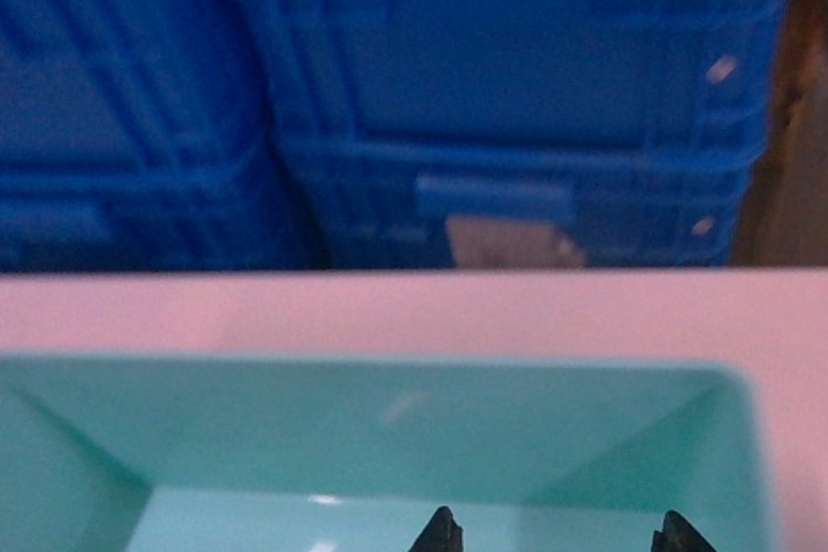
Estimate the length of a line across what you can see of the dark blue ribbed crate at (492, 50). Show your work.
True span ≈ 29.2 cm
Endpoints: (260, 50), (772, 50)
Apparent span = 772 − 260 = 512 px
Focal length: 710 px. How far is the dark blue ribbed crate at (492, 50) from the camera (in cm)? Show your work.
Depth = focal length × true span ÷ apparent span = 710 × 29.2 ÷ 512 = 40.5 cm
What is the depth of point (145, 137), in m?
0.442
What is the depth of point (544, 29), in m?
0.377
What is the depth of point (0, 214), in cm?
49.1
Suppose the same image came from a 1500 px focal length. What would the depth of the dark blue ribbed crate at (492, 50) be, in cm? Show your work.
Depth = focal length × true span ÷ apparent span = 1500 × 29.2 ÷ 512 = 85.5 cm
